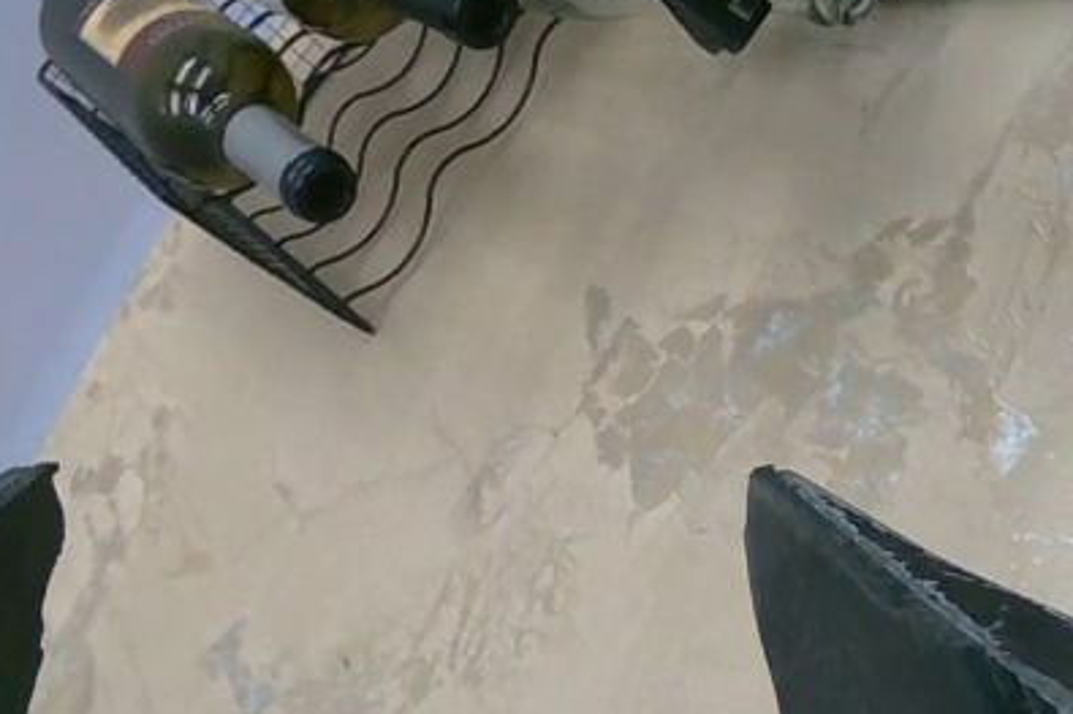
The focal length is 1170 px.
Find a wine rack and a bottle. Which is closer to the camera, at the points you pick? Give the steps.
Wine rack: pixel (408, 101), depth ≈ 69.2 cm
Bottle: pixel (177, 74), depth ≈ 50.8 cm
Comparison: 50.8 < 69.2
Closer: bottle
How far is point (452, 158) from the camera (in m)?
0.632
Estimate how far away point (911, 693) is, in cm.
9.6
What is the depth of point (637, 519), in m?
0.470
